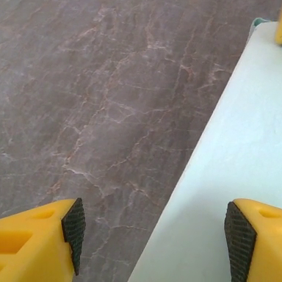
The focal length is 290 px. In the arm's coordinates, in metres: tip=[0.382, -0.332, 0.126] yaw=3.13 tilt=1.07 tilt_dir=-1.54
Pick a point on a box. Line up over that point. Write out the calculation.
Box: pixel (265, 120)
Where the gripper would land: (158, 223)
Gap right in the image ≈ 0.045 m
Gap up in the image ≈ 0.039 m
Image right, in the arm's axes = (cos(yaw), sin(yaw)) = (cos(3.13), sin(3.13)) = (-1.000, 0.012)
Image up, in the arm's axes = (-sin(yaw), cos(yaw)) = (-0.012, -1.000)
Move = gap right × image right + gap up × image up = 0.045 × (-1.000, 0.012) + 0.039 × (-0.012, -1.000) = (-0.045, -0.038) m
Target = tip + move = (0.382, -0.332) + (-0.045, -0.038) = (0.337, -0.370) m
Length of the move = √((-0.045)² + (-0.038)²) = 0.059 m
Lined up before the move (within 0.02 m)? 0.059 ≥ 0.02, so no
